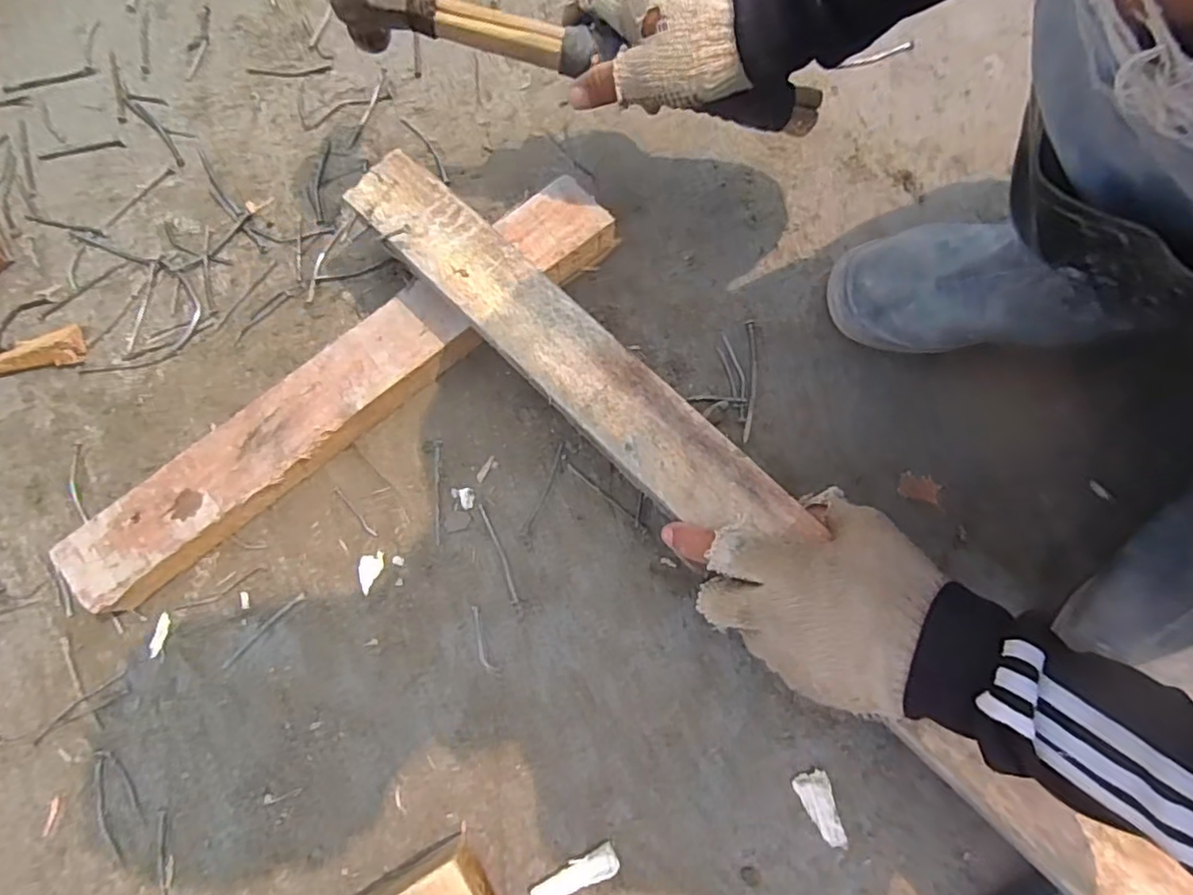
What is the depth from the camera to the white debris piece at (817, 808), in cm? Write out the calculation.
Opposite edges: (805, 772), (840, 849)
Real size across the line of sight ~ 5.8 cm
Size in the image = sqrt((840 - 805)**2 + (849 - 772)**2) = 85 px
Focal length ~ 640 px
Depth = focal length * real size / size in the image = 640 * 5.8 / 85 = 43.7 cm
